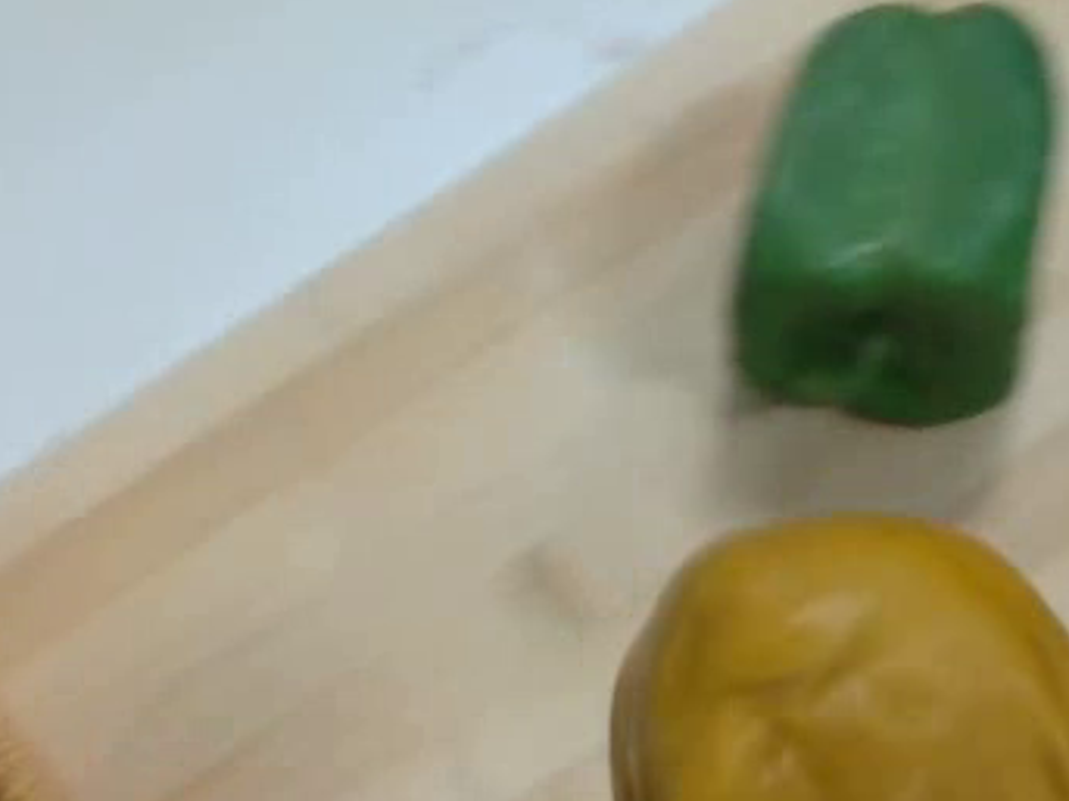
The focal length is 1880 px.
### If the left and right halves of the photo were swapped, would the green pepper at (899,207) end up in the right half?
No.

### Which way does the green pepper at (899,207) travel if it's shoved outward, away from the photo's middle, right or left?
Right.

